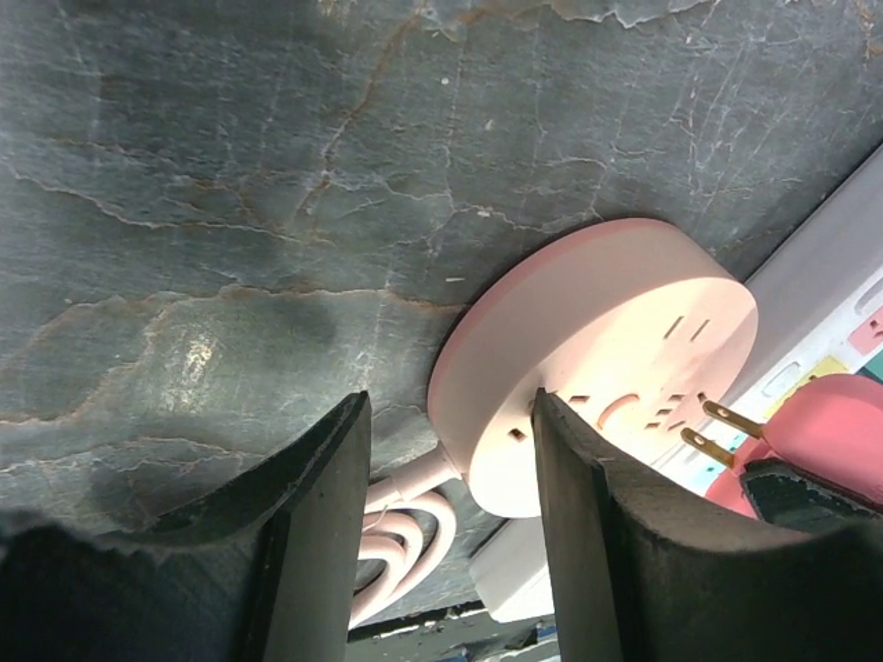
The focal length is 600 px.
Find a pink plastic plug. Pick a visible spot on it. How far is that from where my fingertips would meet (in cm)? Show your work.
Where the fingertips would meet: pixel (452, 407), depth: about 14.9 cm
Pink plastic plug: pixel (847, 430), depth: about 14.5 cm
Forward = object depth - fingertip depth = 14.5 - 14.9 = -0.4 cm
Right of the fingertips: about 9.7 cm
Down from the fingertips: about 0.6 cm
Total distance = sqrt(forward^2 + right^2 + down^2) = sqrt((-0.4)^2 + 9.7^2 + 0.6^2) = 9.7 cm
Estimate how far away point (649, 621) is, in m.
0.06
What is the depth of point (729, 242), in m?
0.20
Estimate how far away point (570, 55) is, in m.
0.12
